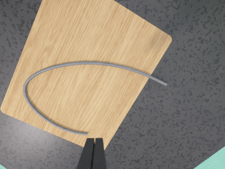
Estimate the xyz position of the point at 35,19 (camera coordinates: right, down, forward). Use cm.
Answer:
(-13.3, -11.1, 22.1)

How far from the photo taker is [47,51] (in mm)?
236

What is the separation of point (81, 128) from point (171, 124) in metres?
0.195

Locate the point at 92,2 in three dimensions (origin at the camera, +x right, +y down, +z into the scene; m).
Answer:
(-0.034, -0.139, 0.224)

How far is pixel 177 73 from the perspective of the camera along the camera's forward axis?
268 mm

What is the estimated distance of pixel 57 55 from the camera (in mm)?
239

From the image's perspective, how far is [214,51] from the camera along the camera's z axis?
0.868ft

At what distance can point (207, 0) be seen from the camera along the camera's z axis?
0.241 meters

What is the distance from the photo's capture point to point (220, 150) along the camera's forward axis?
1.390m

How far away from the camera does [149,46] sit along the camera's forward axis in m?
0.250

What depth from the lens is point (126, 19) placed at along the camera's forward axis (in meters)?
0.235

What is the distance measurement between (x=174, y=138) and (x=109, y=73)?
0.684ft

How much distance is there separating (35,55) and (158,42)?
22.7 centimetres

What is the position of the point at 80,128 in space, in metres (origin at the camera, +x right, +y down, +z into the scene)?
(-0.068, 0.094, 0.279)

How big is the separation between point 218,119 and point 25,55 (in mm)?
416

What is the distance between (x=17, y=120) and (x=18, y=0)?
22.2 centimetres

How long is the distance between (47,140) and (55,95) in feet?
0.347

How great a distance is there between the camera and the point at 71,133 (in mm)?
280
